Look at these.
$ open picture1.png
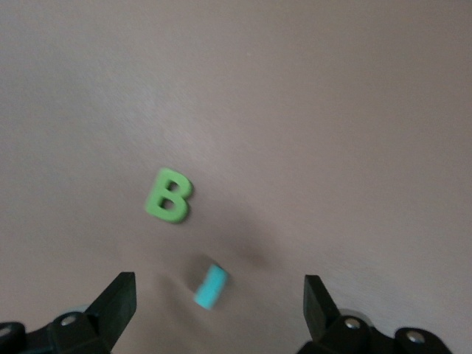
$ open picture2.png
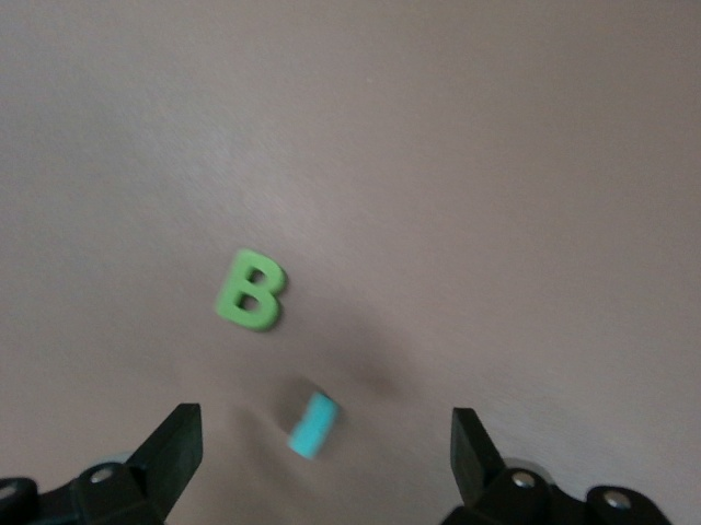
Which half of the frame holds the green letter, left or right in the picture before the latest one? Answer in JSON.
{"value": "left"}
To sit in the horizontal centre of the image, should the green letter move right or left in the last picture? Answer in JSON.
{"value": "right"}
